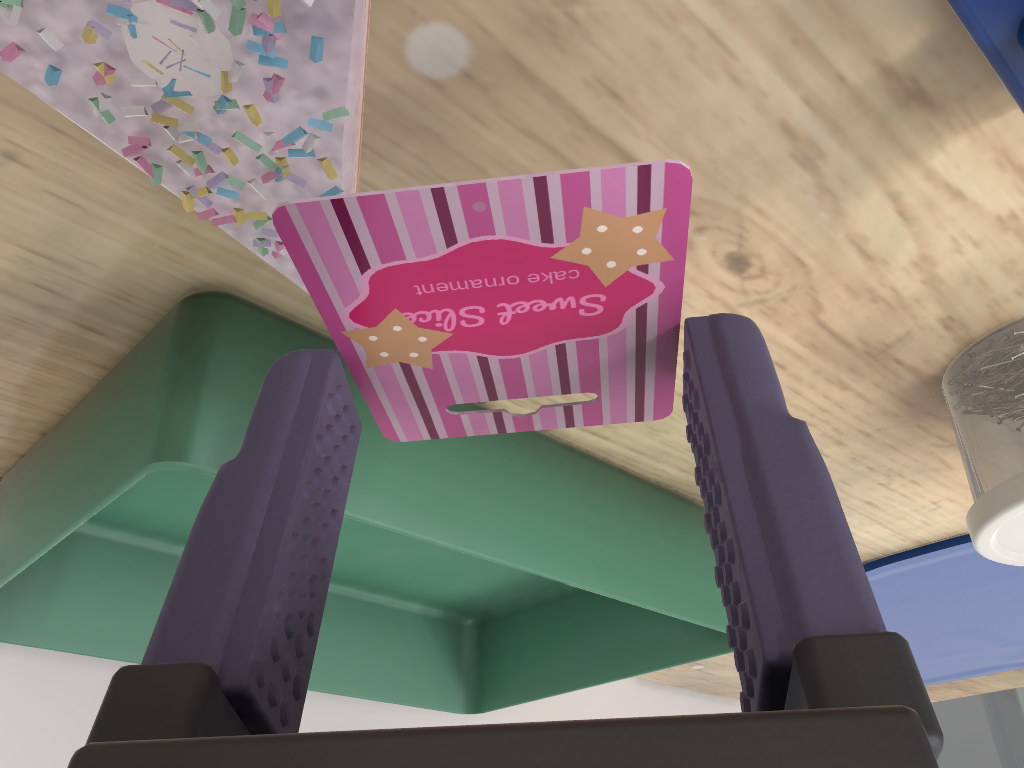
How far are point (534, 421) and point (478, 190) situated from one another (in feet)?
0.182

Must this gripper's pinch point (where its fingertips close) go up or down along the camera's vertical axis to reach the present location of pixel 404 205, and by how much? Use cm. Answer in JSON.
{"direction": "up", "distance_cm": 2.0}

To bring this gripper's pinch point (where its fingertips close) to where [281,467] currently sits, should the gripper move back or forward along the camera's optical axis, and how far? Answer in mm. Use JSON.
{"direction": "back", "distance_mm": 22}

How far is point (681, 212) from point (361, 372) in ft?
0.181

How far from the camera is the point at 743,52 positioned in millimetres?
187

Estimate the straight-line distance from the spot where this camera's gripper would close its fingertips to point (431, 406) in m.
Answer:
0.018

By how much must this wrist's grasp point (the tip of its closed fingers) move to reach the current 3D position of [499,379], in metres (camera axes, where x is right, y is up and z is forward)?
(-0.002, -0.001, 0.004)

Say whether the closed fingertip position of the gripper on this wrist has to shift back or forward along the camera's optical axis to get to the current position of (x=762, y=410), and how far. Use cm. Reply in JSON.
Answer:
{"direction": "back", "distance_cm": 2.5}

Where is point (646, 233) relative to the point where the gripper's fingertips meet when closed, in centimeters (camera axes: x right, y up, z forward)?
(1.6, 1.7, -2.4)

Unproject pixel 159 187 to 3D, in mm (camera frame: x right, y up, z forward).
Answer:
(-90, 50, 217)

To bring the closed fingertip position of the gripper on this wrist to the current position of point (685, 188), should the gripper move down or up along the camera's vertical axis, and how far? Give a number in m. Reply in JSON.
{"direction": "up", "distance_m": 0.021}

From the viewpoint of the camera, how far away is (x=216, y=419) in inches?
8.96

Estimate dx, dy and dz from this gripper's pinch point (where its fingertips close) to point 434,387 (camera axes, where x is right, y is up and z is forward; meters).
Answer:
(-0.013, -0.002, 0.005)

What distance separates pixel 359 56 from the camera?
0.133m

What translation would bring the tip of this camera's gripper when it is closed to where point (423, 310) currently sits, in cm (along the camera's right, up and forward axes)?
(-1.3, 0.9, -1.2)

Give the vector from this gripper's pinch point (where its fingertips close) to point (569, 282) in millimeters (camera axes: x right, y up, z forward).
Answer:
(7, 12, -16)

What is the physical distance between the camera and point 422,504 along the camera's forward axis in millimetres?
267

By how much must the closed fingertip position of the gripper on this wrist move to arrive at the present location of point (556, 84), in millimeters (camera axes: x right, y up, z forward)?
(10, 66, 62)

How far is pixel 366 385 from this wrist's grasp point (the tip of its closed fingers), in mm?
24

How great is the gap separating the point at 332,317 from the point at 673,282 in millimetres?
47
